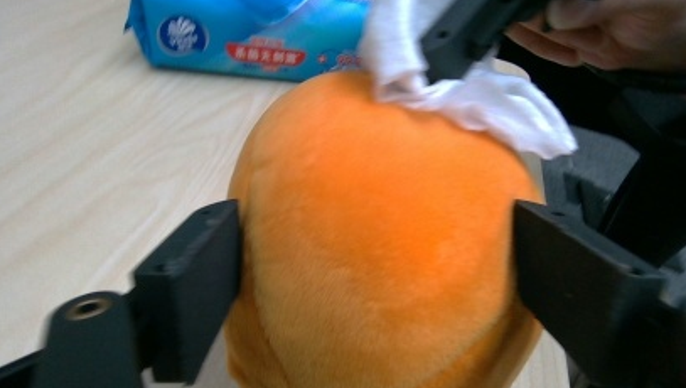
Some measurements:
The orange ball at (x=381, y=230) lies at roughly 3.1 inches from the camera.
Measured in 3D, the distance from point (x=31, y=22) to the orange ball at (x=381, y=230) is 15.4 inches.
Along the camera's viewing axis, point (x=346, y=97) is 4.3 inches out.
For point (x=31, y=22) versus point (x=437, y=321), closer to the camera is point (x=437, y=321).
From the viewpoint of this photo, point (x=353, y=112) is 4.2 inches away.
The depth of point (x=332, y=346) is 3.0 inches.
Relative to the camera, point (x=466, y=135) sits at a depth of 3.8 inches.
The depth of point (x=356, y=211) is 3.2 inches.
